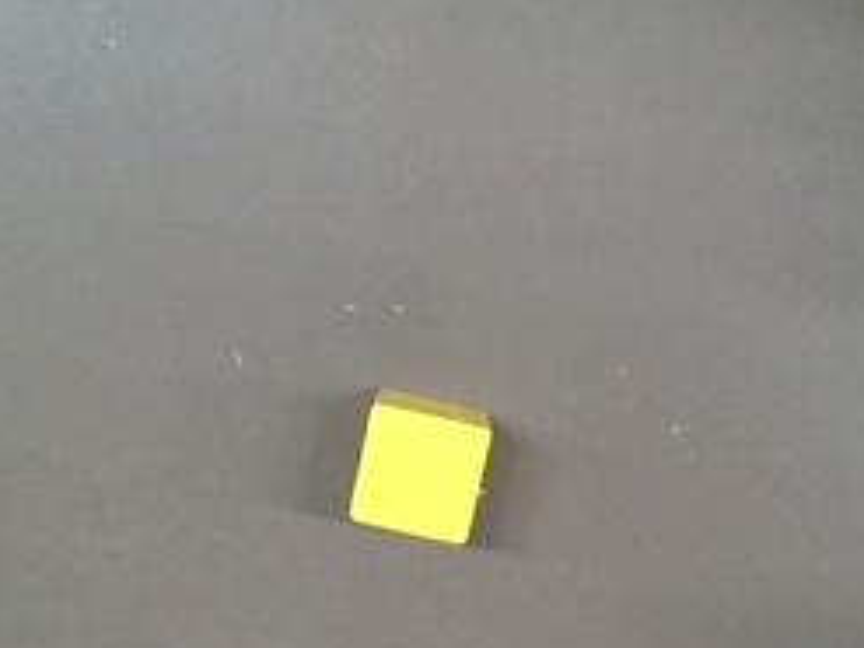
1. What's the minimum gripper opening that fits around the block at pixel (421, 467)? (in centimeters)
5.5 cm
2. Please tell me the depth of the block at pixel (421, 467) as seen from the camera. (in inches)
22.2 in
